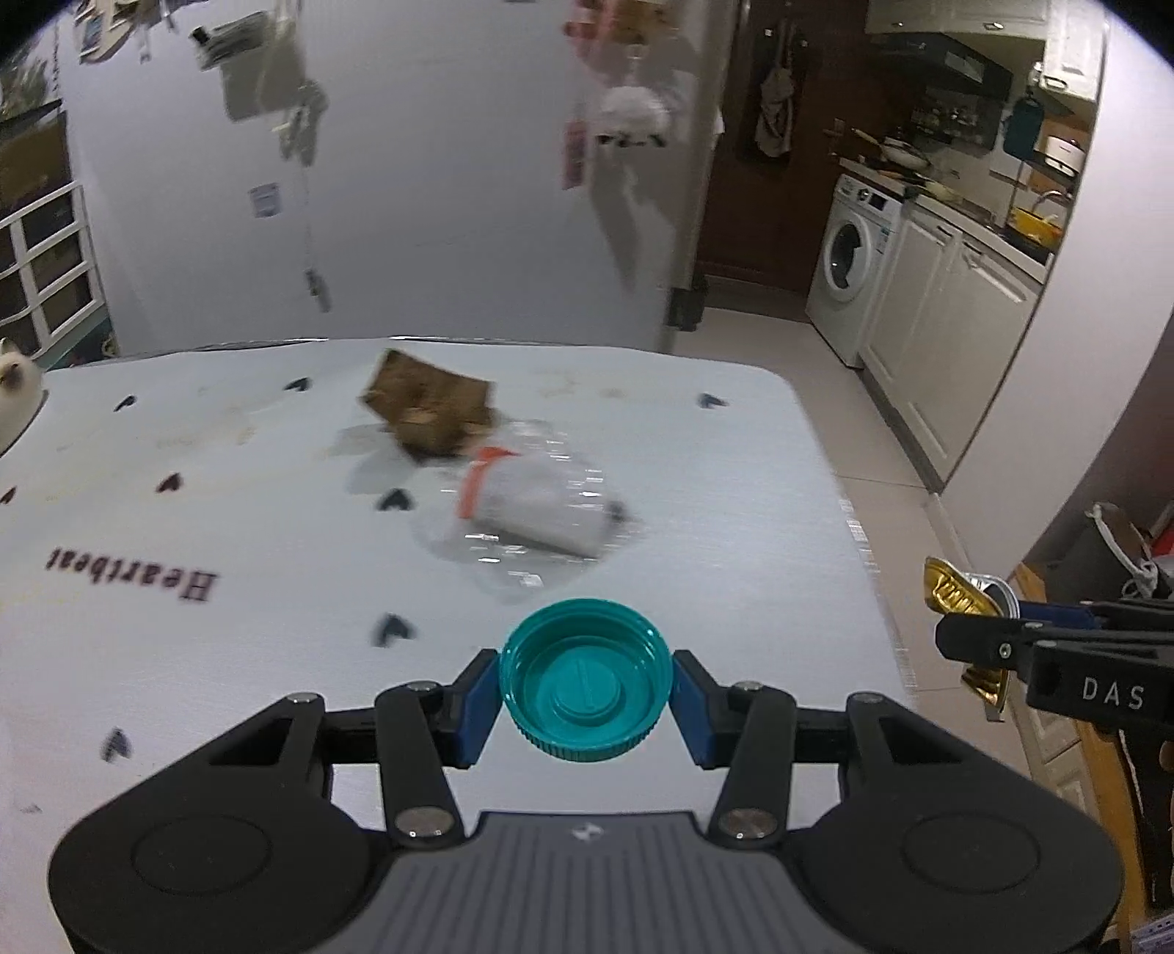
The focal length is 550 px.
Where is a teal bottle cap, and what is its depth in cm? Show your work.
Location: (585, 689)
Endpoints: (585, 599), (585, 762)
Size in pixels = 762 - 599 = 163 px
Physical size ~ 4.3 cm
Distance = focal length * physical size / size in pixels = 550 * 4.3 / 163 = 14.5 cm
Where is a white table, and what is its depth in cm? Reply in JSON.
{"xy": [220, 529], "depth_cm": 36.2}
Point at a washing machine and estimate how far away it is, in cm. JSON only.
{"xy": [851, 271], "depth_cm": 203.9}
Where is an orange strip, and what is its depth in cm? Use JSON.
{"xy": [472, 483], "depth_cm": 36.0}
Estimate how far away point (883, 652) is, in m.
0.34
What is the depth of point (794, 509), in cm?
42.6
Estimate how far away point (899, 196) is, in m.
1.61
